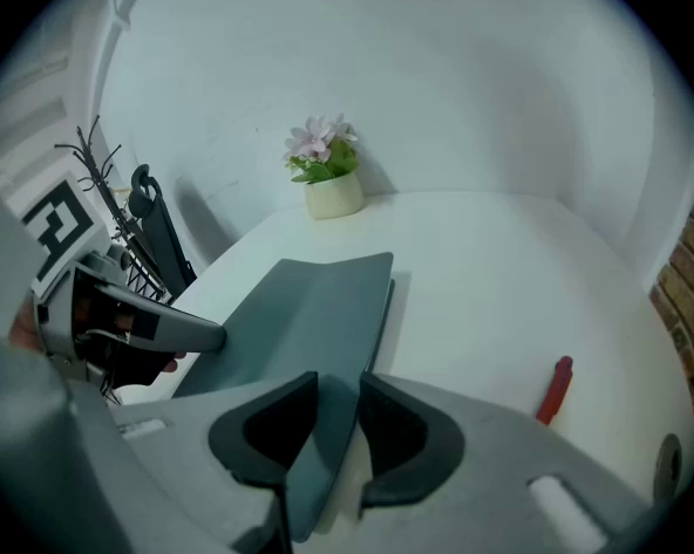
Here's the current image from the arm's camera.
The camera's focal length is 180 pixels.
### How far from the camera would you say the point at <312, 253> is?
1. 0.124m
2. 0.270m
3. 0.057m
2. 0.270m

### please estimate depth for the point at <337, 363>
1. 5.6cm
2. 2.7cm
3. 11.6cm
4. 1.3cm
3. 11.6cm

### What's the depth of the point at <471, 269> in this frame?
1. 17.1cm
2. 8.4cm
1. 17.1cm

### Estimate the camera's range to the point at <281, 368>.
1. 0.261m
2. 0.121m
2. 0.121m

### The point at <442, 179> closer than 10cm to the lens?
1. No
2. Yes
1. No

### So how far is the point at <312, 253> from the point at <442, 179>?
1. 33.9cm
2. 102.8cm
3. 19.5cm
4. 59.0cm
1. 33.9cm

